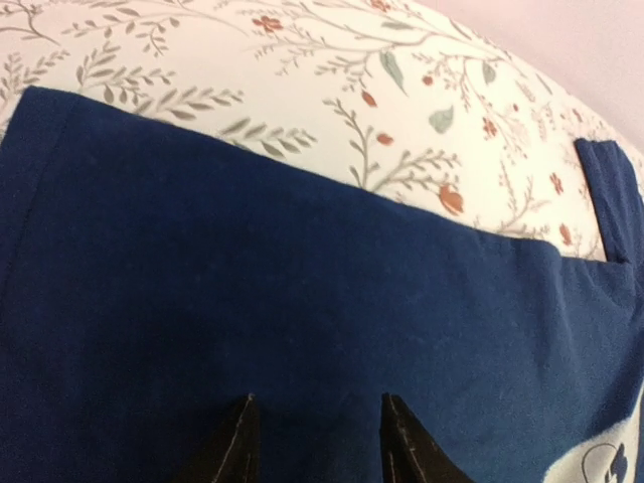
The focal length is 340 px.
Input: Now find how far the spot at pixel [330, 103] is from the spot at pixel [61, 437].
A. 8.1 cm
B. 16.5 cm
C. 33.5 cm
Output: B.
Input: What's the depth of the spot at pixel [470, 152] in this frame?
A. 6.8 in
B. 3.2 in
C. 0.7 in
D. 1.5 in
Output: A.
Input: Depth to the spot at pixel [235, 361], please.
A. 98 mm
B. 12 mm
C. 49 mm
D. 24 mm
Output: A.
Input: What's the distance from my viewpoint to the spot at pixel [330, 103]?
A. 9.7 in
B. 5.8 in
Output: B.
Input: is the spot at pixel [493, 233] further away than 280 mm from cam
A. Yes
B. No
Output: B.
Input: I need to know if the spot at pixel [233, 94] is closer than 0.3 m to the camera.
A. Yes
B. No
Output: A.
